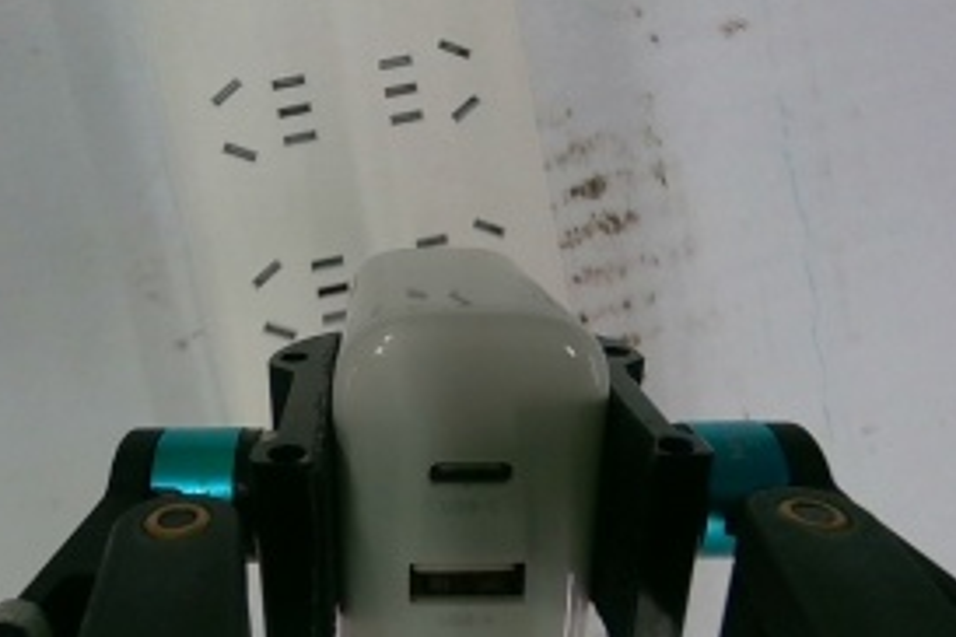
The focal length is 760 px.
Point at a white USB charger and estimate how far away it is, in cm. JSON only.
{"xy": [470, 505], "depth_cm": 8.8}
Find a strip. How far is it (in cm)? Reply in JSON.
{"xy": [351, 173], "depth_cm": 17.7}
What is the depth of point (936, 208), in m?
0.22
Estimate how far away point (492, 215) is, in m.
0.18
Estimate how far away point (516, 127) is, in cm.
17.9
